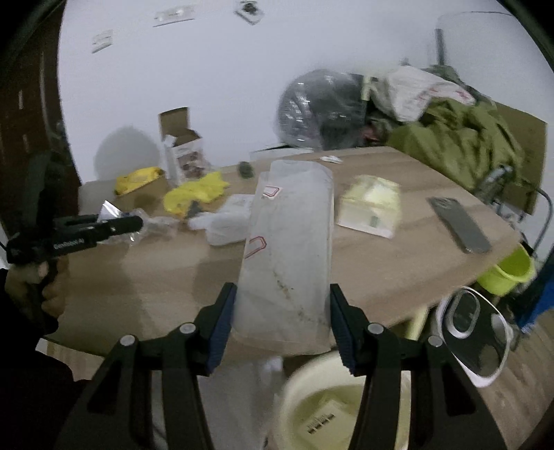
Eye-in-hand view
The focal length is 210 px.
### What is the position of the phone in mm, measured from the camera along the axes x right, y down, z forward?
(320, -11, 280)

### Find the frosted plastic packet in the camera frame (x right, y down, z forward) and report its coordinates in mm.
(8, 7, 127)

